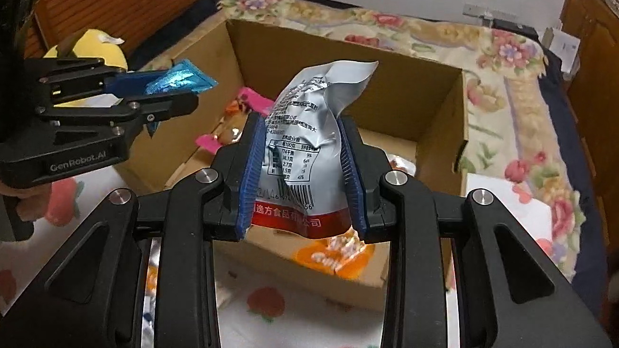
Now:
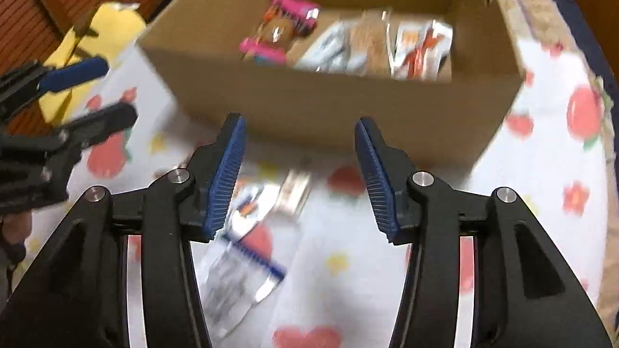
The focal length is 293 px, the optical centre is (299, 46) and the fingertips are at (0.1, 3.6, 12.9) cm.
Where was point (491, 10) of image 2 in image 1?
[455, 177]
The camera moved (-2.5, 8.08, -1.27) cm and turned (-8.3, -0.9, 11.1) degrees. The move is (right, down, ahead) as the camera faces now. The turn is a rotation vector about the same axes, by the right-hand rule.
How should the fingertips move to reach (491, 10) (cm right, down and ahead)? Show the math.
In image 1: (455, 177)
Lens distortion: too large to triangulate
Estimated depth ~ 20.1 cm
Right of the camera ~ 15.7 cm
Down from the camera ~ -3.0 cm
Offset = (right, down, depth) - fingertips = (15.7, -3.0, 20.1) - (0.1, 3.6, 12.9) = (15.6, -6.6, 7.2) cm
Between the fingers? no
